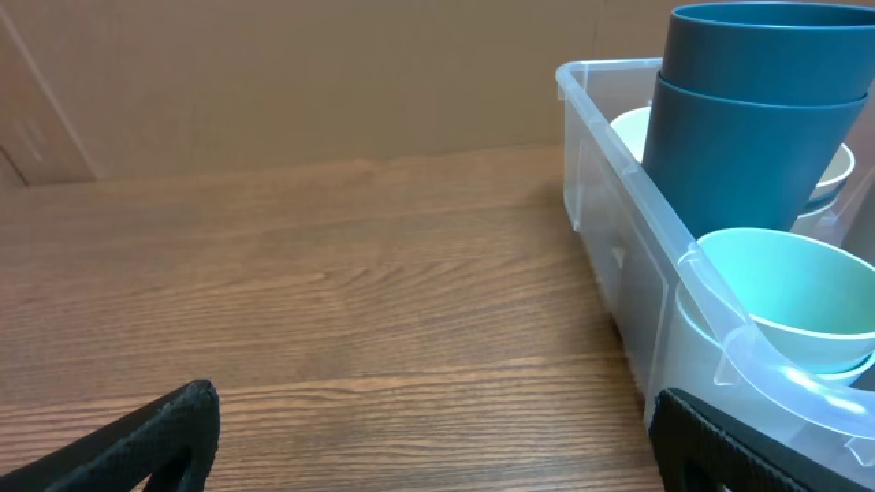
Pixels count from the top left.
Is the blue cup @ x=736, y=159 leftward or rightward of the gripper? right
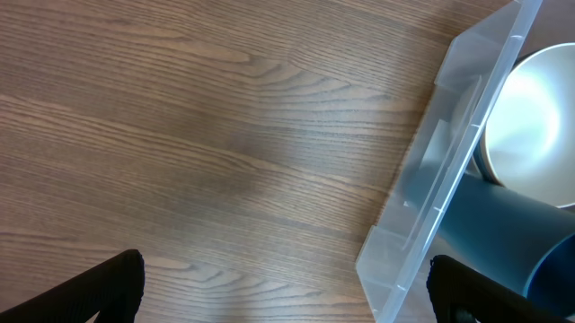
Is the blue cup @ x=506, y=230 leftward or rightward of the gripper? right
